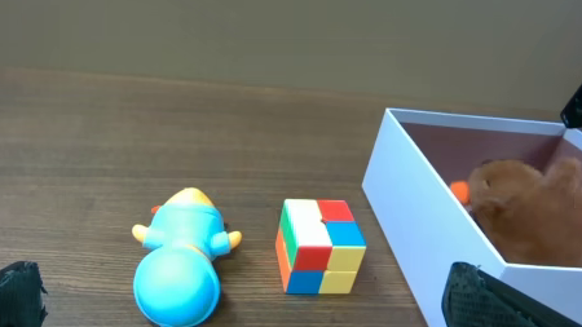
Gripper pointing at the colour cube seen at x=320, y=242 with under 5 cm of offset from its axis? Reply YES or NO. NO
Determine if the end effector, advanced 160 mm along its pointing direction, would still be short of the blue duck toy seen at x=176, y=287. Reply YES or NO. NO
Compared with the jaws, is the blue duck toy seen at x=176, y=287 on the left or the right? Left
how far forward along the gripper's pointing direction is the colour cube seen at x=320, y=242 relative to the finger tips 15.0 cm
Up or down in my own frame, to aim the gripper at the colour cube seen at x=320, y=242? Down
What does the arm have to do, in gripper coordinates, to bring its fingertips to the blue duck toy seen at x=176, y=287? 4.0 cm to the left, 11.7 cm down, 11.1 cm forward
